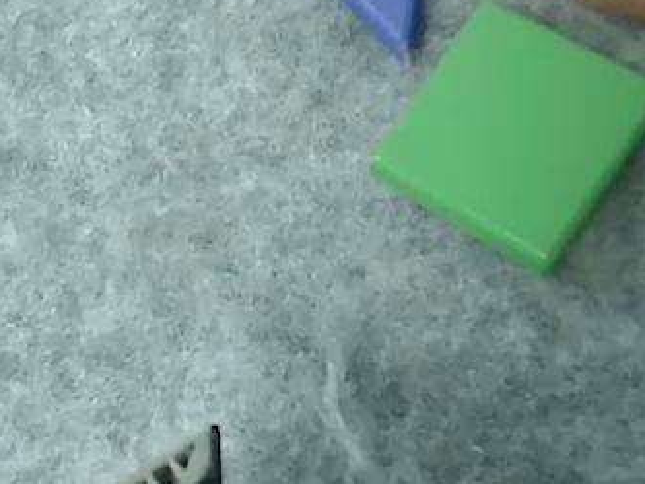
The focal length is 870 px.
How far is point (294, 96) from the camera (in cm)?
16.5
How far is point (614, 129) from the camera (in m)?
0.140
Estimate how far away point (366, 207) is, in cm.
15.8
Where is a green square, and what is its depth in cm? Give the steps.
Pixel: (509, 144)
Opposite edges: (459, 225), (572, 41)
Size in the image = sqrt((572 - 459)**2 + (225 - 41)**2) = 216 px
Actual size ~ 3.5 cm
Distance = focal length * actual size / size in the image = 870 * 3.5 / 216 = 14.1 cm
